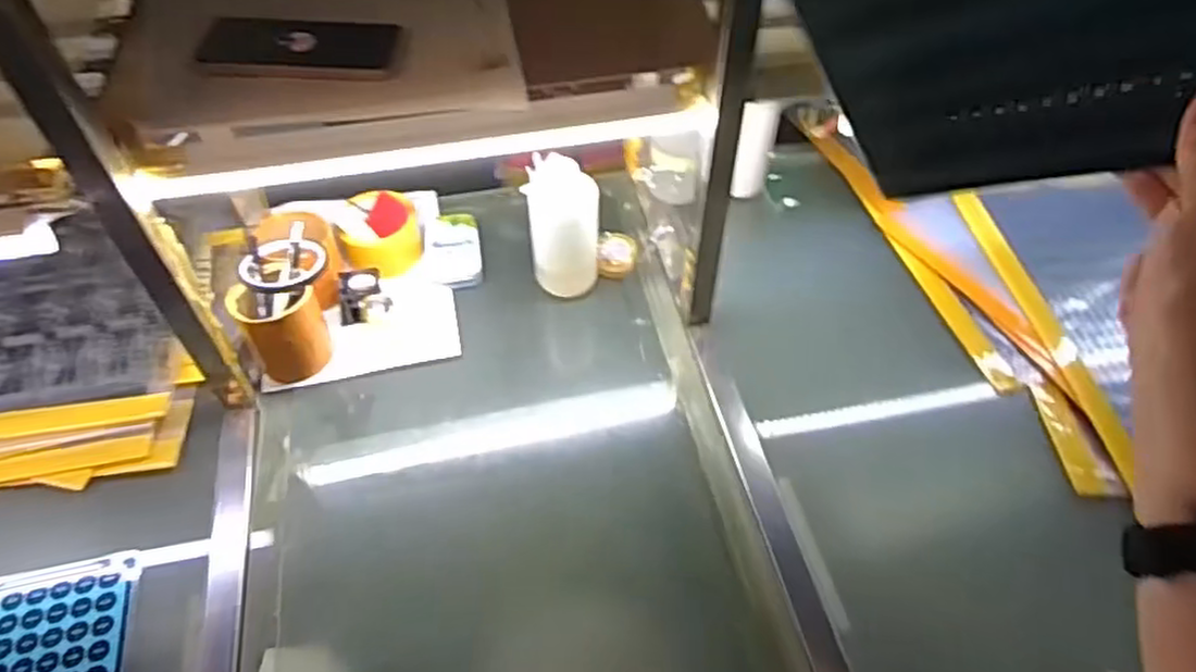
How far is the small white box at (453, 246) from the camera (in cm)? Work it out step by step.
Edges: (454, 213), (454, 288)
Real span ≈ 9.2 cm
Apparent span = 288 - 213 = 75 px
Focal length ≈ 760 px
Distance from the camera = focal length * real span / apparent span = 760 * 9.2 / 75 = 93.2 cm
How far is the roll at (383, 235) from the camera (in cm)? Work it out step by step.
Edges: (382, 190), (382, 277)
Real span ≈ 10.6 cm
Apparent span = 277 - 190 = 87 px
Distance from the camera = focal length * real span / apparent span = 760 * 10.6 / 87 = 92.6 cm
